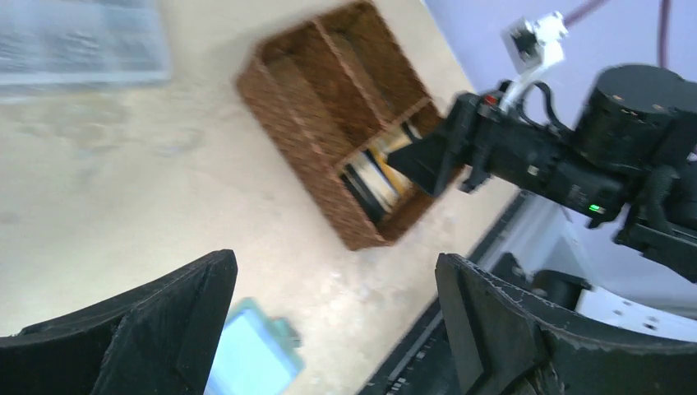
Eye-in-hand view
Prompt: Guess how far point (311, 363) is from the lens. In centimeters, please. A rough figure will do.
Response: 41 centimeters

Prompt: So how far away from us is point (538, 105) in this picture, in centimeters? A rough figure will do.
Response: 62 centimeters

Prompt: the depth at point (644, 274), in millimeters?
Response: 660 millimeters

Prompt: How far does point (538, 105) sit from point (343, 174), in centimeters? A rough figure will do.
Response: 39 centimeters

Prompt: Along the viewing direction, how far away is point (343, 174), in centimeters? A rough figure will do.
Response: 47 centimeters

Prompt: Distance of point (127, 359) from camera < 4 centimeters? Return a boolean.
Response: false

